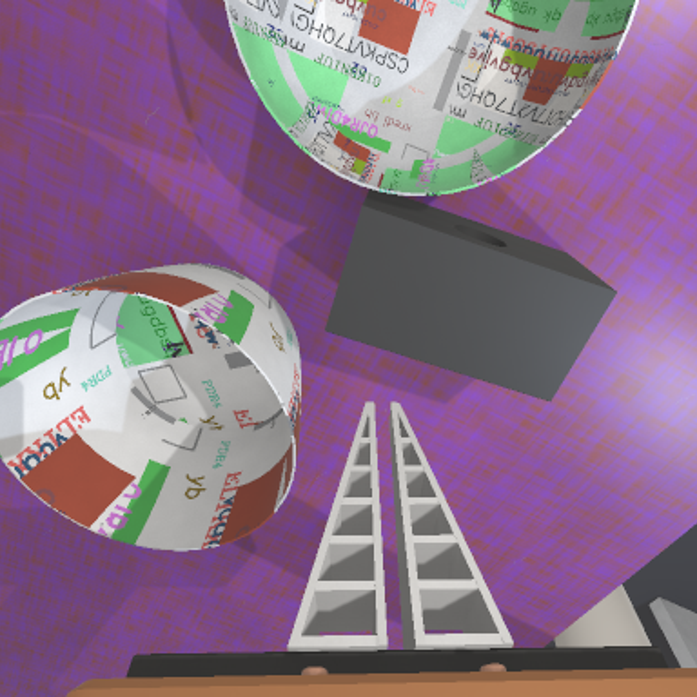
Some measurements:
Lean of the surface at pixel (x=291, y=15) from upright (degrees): 47
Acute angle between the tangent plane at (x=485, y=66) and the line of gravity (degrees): 90
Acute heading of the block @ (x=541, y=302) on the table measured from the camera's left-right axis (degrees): 16
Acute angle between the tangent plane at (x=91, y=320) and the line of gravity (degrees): 12
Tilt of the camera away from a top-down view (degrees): 27
